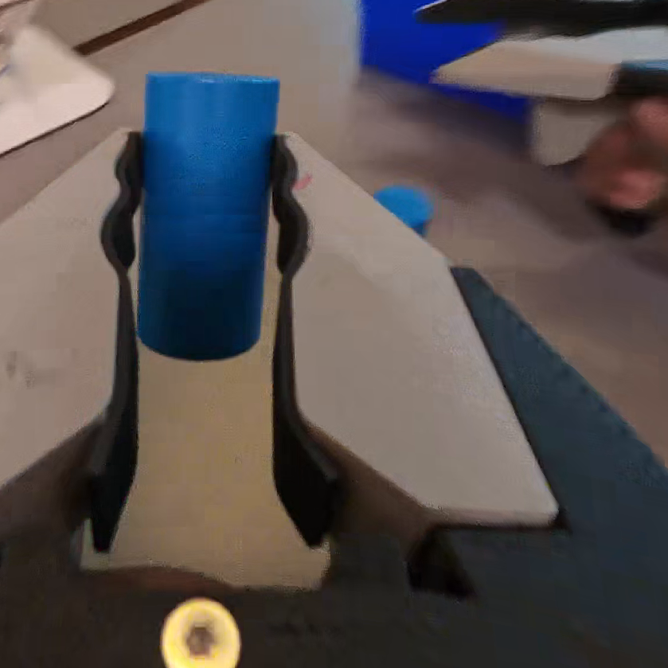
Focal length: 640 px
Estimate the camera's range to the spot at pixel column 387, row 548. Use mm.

Maybe 67 mm.

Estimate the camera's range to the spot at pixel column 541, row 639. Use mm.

Maybe 65 mm.

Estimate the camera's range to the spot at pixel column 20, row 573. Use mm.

Maybe 59 mm.

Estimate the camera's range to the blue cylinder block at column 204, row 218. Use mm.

Maybe 130 mm.

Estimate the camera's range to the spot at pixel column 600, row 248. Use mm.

Maybe 414 mm.

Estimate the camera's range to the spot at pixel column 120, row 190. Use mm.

Maybe 103 mm.

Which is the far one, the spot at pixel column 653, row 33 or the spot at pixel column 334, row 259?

The spot at pixel column 653, row 33 is farther.

